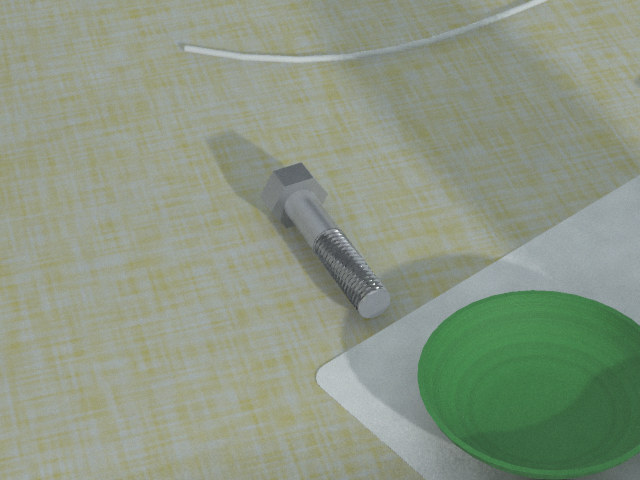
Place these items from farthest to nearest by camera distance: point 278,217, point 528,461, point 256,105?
point 256,105
point 278,217
point 528,461

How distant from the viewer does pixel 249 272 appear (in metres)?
0.91

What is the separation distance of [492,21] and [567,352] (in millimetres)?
319

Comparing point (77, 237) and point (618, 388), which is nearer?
point (618, 388)

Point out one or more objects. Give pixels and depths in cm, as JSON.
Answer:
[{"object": "bowl", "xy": [536, 383], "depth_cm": 83.9}]

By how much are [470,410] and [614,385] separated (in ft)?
0.25

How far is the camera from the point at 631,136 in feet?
3.28

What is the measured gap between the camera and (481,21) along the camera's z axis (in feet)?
3.58

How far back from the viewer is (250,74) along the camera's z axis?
105.8 cm

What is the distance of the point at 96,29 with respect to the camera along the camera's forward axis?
110.0cm

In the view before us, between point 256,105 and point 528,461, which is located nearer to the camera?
point 528,461

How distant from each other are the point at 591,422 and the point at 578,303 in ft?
0.22

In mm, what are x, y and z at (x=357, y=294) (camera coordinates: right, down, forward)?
(20, 29, 869)

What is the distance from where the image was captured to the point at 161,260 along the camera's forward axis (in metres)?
0.92

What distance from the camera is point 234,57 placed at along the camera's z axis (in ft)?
3.51

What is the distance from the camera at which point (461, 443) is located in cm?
77.8

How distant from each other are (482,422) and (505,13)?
0.37 m

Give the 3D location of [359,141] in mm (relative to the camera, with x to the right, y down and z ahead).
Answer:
(24, -61, 1002)
